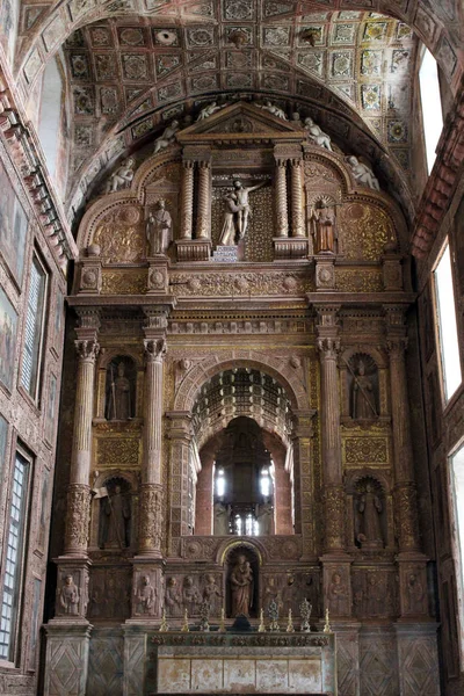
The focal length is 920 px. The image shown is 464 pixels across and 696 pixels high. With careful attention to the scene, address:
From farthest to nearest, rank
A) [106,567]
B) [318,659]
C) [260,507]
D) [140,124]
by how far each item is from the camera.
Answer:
[260,507]
[140,124]
[106,567]
[318,659]

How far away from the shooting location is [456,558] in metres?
19.7

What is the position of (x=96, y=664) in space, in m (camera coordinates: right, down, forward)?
(-3.12, 7.30, 21.25)

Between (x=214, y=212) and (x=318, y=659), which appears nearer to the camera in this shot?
(x=318, y=659)

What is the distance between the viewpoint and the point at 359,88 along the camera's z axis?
25.3 metres

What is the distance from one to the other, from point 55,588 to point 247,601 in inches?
182

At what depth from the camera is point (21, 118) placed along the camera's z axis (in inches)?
724

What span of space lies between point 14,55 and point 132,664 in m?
13.7

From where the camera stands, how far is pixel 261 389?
2788 centimetres

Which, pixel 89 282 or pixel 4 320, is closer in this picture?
pixel 4 320

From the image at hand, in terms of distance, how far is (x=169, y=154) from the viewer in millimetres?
26344

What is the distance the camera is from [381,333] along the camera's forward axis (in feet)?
80.2

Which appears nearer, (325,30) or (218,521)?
(325,30)

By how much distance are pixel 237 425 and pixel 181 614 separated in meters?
16.7

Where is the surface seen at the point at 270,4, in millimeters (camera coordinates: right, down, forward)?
(990, -8763, 23453)

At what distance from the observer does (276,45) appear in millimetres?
24875

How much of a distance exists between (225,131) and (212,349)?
658 cm

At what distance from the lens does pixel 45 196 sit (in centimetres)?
2089

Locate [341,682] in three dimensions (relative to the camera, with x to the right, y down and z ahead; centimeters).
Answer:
(246, 750, 2064)

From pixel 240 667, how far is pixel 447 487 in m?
6.18

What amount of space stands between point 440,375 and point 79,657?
10554 mm

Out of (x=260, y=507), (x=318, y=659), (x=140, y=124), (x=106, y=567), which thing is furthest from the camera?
(x=260, y=507)

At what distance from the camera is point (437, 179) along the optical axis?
65.8ft
